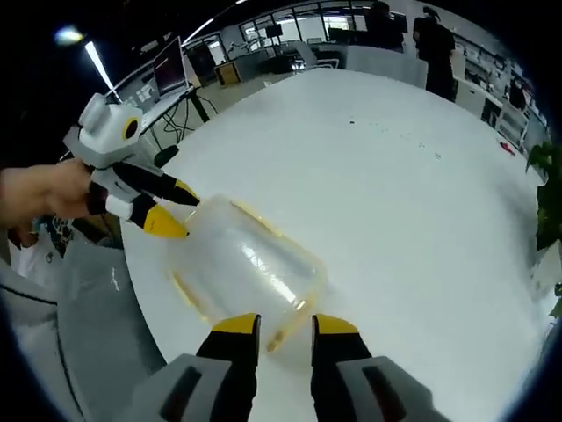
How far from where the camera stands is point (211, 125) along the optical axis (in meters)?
0.543

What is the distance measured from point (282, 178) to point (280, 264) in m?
0.151

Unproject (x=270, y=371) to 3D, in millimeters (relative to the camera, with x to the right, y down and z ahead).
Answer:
(-13, 172, 165)

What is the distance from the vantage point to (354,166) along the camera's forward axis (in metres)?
0.292

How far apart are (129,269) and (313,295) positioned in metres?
0.388

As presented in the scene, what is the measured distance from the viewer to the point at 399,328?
0.512ft

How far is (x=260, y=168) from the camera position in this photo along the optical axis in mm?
341

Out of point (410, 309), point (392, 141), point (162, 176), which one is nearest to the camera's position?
point (410, 309)

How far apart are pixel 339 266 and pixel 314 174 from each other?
16.2 cm

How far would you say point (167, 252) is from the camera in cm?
29.1

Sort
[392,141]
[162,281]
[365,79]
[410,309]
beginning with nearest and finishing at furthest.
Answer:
1. [410,309]
2. [162,281]
3. [392,141]
4. [365,79]

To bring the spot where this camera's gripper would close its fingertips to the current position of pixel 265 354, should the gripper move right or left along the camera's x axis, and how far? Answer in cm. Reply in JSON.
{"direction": "left", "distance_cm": 3.1}

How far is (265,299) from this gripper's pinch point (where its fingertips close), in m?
0.100

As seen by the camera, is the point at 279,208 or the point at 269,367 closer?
the point at 269,367

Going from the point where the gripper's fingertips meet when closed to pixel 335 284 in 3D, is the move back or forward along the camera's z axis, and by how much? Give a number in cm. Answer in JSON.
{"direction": "forward", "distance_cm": 7.7}

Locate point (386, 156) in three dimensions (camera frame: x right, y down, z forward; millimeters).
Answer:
(195, -126, 289)

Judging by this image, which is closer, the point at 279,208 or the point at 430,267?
the point at 430,267

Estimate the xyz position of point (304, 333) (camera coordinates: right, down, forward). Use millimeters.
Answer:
(25, 125, 183)

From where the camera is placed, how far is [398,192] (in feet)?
0.806

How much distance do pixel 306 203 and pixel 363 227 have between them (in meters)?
0.090

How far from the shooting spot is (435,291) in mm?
162

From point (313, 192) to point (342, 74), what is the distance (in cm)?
75.8

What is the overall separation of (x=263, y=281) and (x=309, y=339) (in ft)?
0.305

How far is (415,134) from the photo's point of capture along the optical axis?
307 mm

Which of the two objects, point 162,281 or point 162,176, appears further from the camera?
point 162,281

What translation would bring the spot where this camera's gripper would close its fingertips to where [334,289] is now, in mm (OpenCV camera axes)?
(50, 22, 75)

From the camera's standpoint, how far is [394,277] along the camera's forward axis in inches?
7.43
